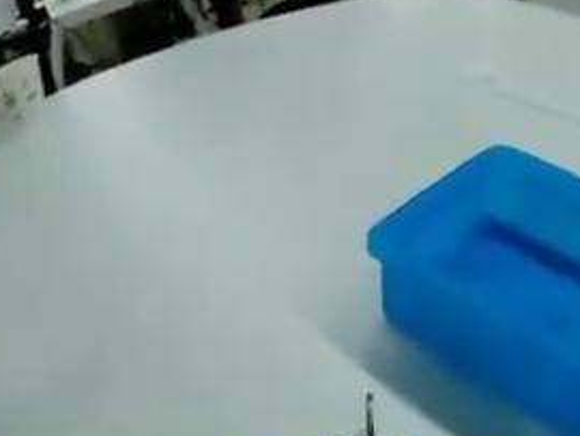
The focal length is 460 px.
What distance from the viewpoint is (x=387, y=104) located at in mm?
425

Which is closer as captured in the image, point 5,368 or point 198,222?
point 5,368

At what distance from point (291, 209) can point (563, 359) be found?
203 millimetres

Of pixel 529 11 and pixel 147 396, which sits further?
pixel 529 11

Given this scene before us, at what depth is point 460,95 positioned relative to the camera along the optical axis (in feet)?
1.41

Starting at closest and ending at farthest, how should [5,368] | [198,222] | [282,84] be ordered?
[5,368] → [198,222] → [282,84]

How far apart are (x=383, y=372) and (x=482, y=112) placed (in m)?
0.30

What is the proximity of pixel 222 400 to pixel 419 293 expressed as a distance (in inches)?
3.97

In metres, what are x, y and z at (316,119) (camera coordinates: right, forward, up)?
(0.023, 0.412, 0.091)

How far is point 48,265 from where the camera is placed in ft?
0.94

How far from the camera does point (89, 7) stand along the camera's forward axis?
1701 millimetres

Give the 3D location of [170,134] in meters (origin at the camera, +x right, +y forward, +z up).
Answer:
(-0.116, 0.421, 0.079)

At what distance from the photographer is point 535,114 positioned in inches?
15.16

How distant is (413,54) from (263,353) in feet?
1.53

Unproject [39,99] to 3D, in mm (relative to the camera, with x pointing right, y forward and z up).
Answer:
(-339, 528, 155)

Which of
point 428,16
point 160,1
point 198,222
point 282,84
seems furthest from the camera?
point 160,1

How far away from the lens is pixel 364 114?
1.344 feet

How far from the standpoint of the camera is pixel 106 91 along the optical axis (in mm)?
567

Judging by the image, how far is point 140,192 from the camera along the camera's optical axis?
0.34 metres

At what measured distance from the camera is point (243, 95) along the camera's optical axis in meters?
0.48

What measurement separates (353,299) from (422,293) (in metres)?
0.06

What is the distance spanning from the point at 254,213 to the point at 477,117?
0.761ft

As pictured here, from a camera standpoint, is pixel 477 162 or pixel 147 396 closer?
pixel 147 396
